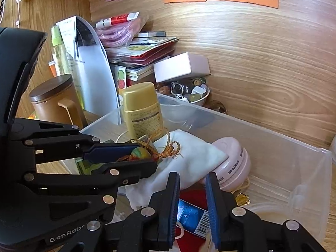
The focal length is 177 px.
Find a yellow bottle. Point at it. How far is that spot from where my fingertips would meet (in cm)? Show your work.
Where the fingertips would meet: at (192, 183), depth ≈ 12.9 cm
Yellow bottle: at (143, 111), depth ≈ 20.3 cm
Ahead = object depth - fingertip depth = 20.3 - 12.9 = 7.4 cm
Right of the fingertips ≈ -5.7 cm
Down from the fingertips ≈ -6.5 cm
Straight-line distance = √(ahead² + right² + down²) = √(7.4² + (-5.7)² + (-6.5)²) = 11.4 cm
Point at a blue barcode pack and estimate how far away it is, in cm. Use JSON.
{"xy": [193, 216], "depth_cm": 15.9}
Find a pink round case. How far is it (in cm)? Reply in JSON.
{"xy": [234, 168], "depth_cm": 16.3}
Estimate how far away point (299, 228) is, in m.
0.062
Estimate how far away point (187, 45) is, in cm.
30.8
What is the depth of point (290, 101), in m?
0.269
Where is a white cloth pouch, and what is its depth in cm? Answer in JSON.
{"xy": [193, 156], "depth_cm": 16.4}
